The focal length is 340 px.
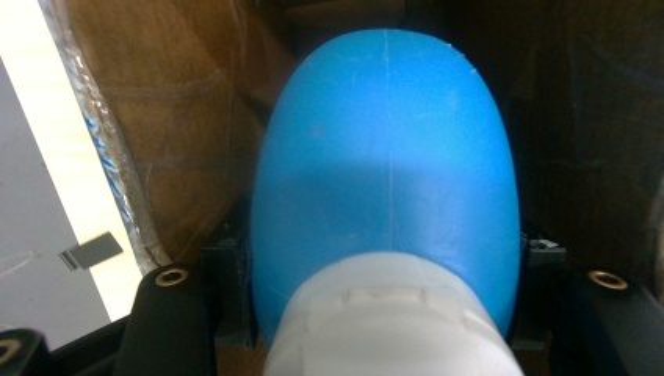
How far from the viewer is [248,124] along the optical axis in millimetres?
97

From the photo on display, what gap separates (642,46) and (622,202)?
3.0 centimetres

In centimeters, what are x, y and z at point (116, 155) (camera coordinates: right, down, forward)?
(-3.9, -0.6, 6.2)

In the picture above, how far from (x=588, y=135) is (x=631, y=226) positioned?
0.87 inches

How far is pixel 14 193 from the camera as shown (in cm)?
102.9

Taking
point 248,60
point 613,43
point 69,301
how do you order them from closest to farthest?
point 613,43 < point 248,60 < point 69,301

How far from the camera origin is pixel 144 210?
0.219 feet

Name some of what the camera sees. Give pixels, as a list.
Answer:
- white ribbed cap (392, 321)

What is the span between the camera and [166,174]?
0.243ft

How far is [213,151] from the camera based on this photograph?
0.09 metres

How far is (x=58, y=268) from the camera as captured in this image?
111.1 centimetres

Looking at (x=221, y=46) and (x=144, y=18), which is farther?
(x=221, y=46)

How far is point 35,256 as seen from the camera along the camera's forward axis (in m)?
1.10

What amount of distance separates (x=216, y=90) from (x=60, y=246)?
4.302 ft

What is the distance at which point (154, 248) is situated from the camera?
68 millimetres

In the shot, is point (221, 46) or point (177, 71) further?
point (221, 46)

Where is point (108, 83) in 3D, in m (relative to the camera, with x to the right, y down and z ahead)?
(-0.040, -0.019, 0.060)

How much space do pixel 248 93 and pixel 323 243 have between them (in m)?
0.07
